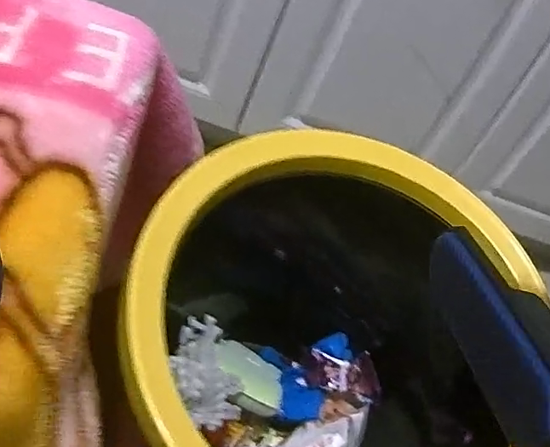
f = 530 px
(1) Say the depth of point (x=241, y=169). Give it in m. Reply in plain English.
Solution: Point (x=241, y=169) sits 0.308m from the camera.
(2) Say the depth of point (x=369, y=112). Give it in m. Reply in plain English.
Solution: Point (x=369, y=112) sits 0.835m from the camera.
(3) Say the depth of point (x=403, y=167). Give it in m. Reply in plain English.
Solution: Point (x=403, y=167) sits 0.358m from the camera.
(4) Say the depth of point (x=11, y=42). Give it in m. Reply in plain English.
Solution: Point (x=11, y=42) sits 0.231m from the camera.
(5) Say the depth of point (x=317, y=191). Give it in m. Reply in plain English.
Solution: Point (x=317, y=191) sits 0.358m from the camera.
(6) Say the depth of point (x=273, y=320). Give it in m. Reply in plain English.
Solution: Point (x=273, y=320) sits 0.489m from the camera.
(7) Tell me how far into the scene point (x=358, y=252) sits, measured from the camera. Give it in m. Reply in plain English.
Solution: Seen from the camera, point (x=358, y=252) lies at a depth of 0.405m.
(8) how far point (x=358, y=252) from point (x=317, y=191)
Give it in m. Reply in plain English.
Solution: Straight-line distance, point (x=358, y=252) to point (x=317, y=191): 0.074m.
